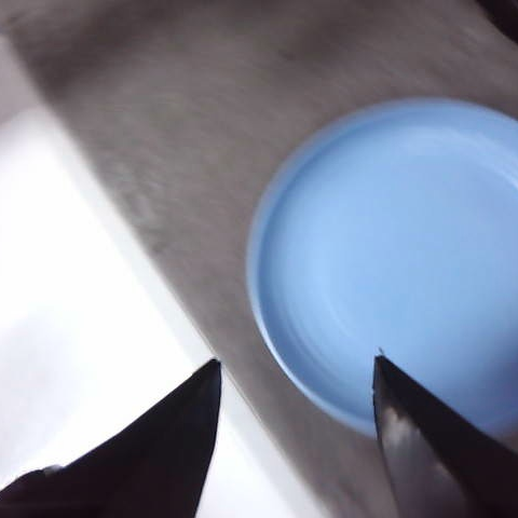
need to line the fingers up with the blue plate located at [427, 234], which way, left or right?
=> Right
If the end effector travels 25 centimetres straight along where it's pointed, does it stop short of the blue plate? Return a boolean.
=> False
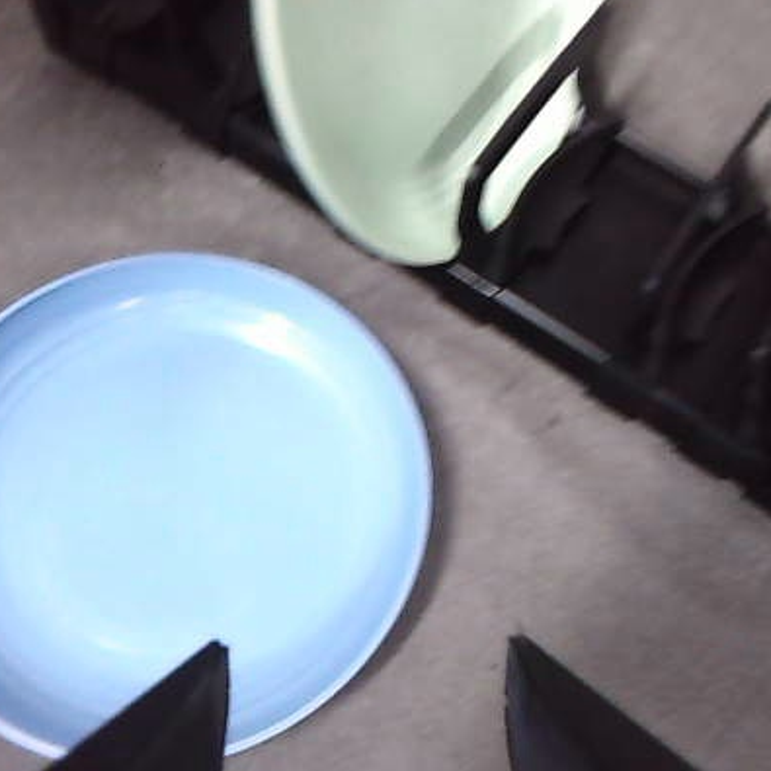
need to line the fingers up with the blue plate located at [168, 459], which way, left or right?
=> Left
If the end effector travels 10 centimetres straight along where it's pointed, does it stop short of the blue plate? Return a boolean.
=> True
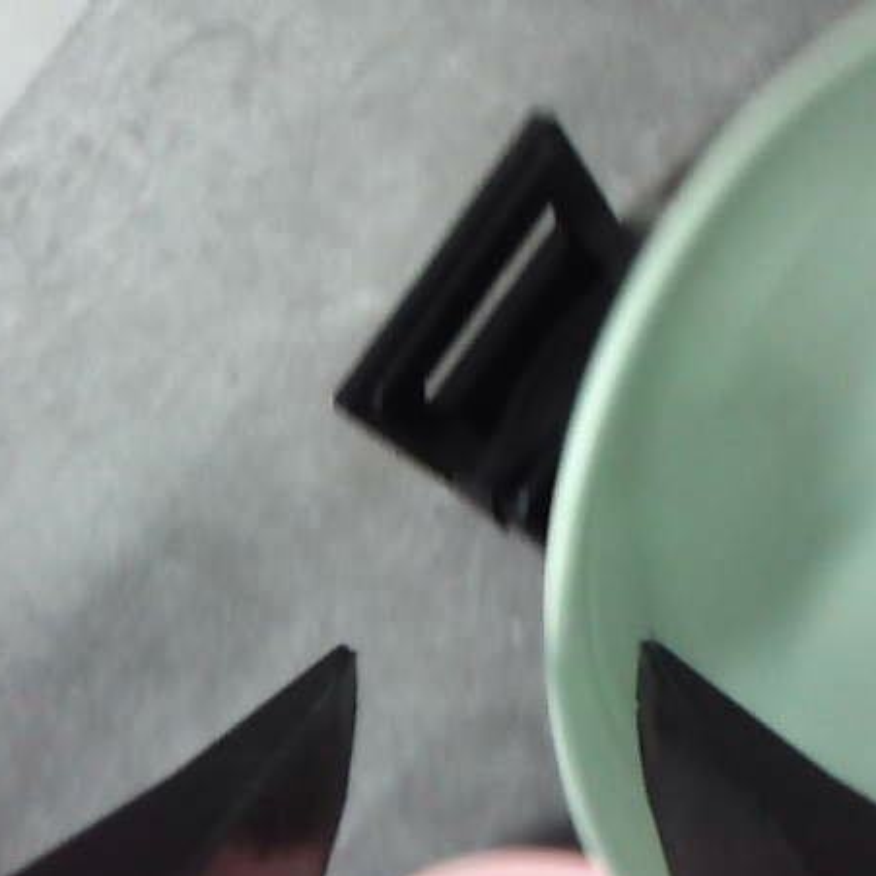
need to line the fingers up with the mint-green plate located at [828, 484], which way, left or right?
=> Right
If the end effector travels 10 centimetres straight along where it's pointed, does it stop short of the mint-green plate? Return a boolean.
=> False
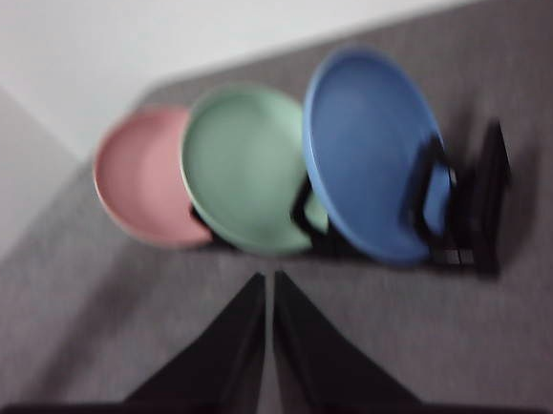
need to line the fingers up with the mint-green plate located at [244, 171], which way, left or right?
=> Left
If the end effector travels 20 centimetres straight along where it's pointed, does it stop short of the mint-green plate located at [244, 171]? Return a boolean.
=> True
